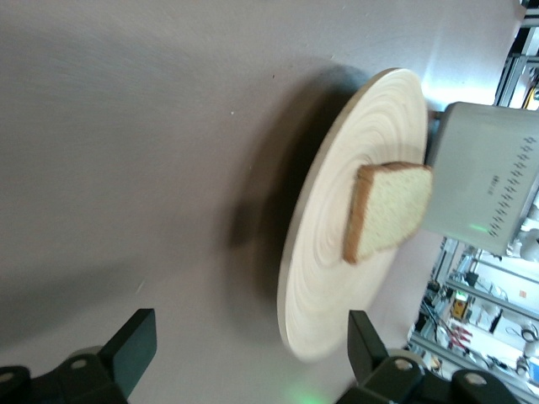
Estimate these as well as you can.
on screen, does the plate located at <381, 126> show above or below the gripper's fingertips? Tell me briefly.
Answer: In the image, the plate located at <381, 126> is above the gripper's fingertips.
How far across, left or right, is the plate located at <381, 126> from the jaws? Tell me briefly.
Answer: 11.9 cm right, approximately.
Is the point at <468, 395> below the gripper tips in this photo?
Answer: Yes.
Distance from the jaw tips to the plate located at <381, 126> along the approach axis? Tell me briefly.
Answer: Roughly 17.4 cm.
